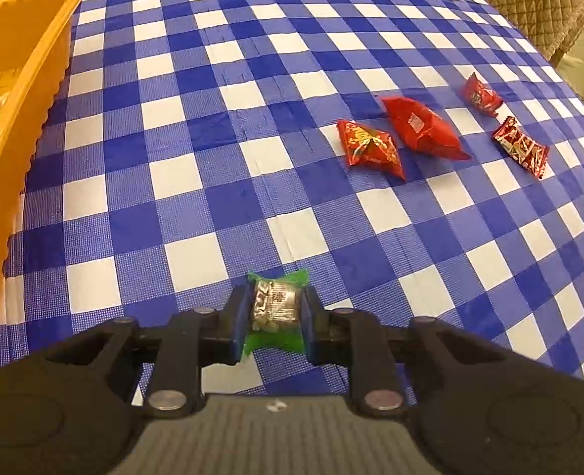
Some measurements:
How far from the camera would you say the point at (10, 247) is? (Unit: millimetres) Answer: 167
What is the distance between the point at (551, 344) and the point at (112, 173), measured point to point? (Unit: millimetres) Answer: 293
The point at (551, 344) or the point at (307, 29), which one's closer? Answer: point at (551, 344)
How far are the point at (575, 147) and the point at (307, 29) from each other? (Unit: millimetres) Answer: 286
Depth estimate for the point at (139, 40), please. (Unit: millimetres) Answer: 258
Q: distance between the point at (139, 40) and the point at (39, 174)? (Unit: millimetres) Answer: 146
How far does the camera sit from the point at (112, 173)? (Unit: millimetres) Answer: 198
